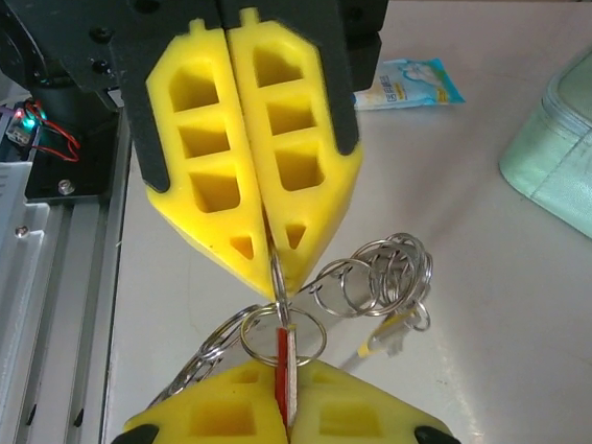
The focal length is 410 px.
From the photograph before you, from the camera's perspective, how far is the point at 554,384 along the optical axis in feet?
0.962

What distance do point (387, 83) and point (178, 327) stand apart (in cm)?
34.5

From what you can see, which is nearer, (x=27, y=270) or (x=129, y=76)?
(x=129, y=76)

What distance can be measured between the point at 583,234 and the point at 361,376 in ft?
0.842

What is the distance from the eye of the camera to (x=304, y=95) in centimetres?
9.4

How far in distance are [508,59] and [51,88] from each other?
1.781 ft

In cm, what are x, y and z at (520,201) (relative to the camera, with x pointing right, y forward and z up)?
(21.5, 39.9, 2.0)

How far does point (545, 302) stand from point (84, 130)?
42.2cm

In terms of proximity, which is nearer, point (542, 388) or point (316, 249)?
point (316, 249)

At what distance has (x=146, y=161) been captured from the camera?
0.093 m

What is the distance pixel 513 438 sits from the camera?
0.880ft

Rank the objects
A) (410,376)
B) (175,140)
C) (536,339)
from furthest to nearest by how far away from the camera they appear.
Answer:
(536,339) → (410,376) → (175,140)

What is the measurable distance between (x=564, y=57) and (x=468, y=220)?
1.181 ft

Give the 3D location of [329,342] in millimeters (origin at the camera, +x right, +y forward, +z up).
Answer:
(24, 296, -87)

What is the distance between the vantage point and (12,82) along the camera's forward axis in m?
0.434

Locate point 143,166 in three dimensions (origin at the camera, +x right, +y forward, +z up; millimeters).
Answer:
(-35, 93, 13)

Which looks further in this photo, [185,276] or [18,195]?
[18,195]

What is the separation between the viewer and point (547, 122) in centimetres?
35.7

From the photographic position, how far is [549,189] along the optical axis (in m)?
0.377

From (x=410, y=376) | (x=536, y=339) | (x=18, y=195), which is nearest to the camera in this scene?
(x=410, y=376)

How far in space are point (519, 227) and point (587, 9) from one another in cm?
51.3

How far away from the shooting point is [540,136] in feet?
1.198

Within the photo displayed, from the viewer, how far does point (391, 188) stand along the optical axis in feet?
1.289
